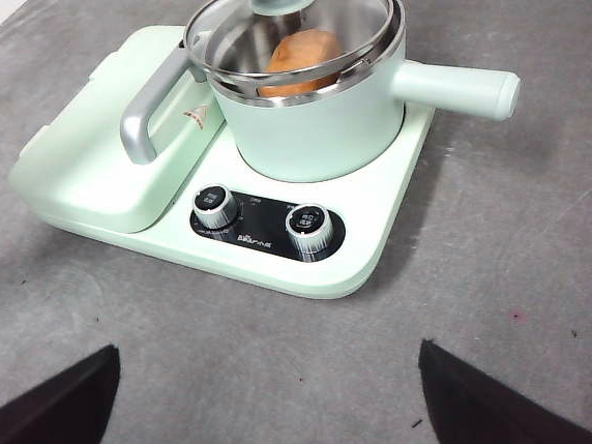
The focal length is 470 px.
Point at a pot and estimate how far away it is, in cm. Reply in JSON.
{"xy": [319, 135], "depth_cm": 34.7}
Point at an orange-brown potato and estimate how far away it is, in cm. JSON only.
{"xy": [305, 49], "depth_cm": 35.2}
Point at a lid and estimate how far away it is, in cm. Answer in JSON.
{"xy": [232, 35], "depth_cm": 38.3}
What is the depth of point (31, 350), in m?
0.425
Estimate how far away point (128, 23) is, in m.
0.752
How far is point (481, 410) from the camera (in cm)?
9.1
